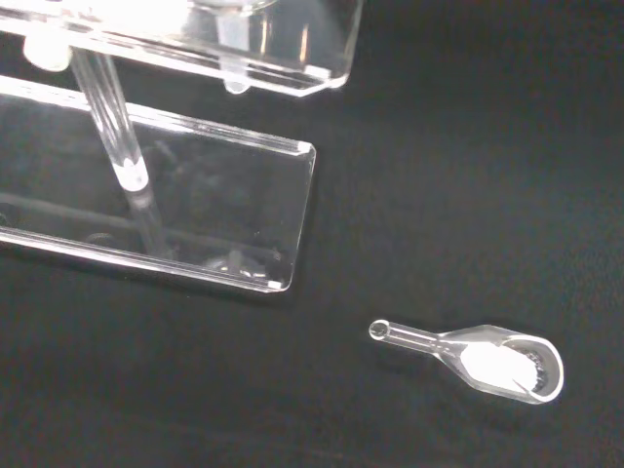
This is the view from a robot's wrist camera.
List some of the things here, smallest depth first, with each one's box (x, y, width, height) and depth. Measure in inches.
glass weighing funnel: [369, 320, 195, 85], 13.1 in
white powder: [460, 343, 78, 49], 13.1 in
glass weighing funnel: [0, 0, 363, 292], 13.7 in

